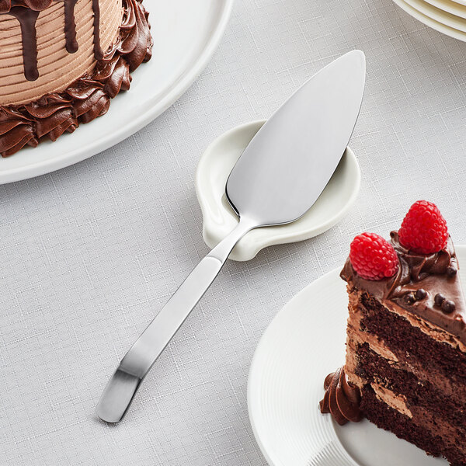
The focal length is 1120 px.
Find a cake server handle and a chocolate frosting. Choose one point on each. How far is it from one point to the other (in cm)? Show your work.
Cake server handle: at (164, 329), depth ≈ 57.4 cm
Chocolate frosting: at (341, 398), depth ≈ 55.6 cm
Gap across the image ≈ 9.5 cm
Depth gap = 57.4 − 55.6 = 1.8 cm
Distance = √(gap across the image² + depth gap²) = √(9.5² + 1.8²) = 9.7 cm
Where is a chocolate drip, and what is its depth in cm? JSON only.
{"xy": [28, 39], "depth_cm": 62.0}
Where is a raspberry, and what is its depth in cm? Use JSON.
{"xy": [423, 228], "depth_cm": 52.4}
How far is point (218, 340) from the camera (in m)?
0.600
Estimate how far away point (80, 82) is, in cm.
66.6
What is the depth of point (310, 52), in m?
0.737
